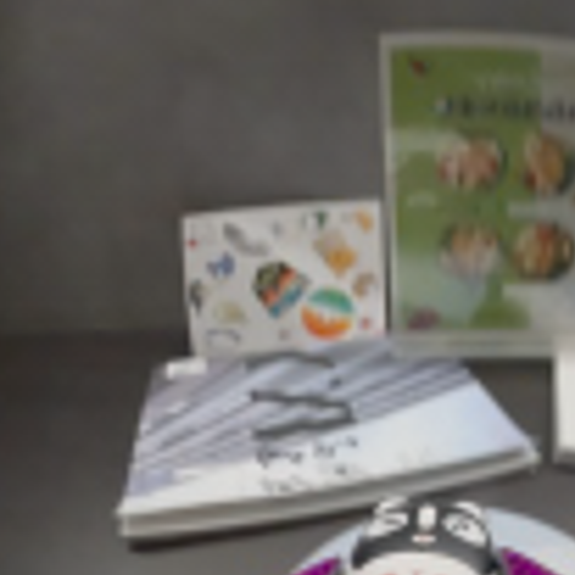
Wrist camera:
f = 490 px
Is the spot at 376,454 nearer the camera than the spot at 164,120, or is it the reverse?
spot at 376,454
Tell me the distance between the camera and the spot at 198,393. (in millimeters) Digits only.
446
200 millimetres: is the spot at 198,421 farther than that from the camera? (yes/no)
Yes.
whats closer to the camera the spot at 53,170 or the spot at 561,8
spot at 561,8
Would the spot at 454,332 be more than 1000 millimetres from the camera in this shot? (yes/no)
No.
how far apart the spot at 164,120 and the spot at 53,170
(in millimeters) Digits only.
182
